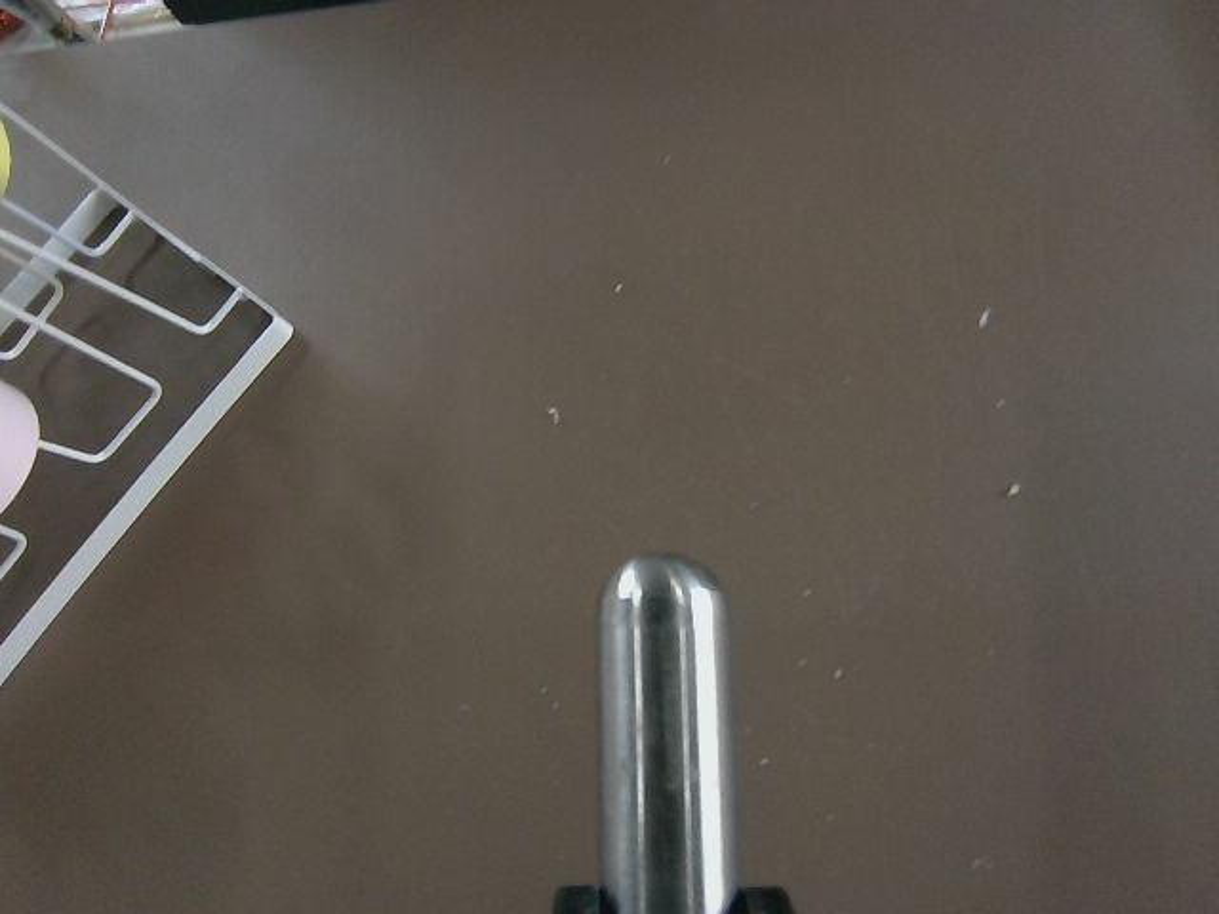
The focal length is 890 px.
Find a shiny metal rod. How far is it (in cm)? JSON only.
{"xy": [667, 734], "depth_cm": 12.9}
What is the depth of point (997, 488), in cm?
32.4
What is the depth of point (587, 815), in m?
0.316
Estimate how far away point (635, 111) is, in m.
0.399
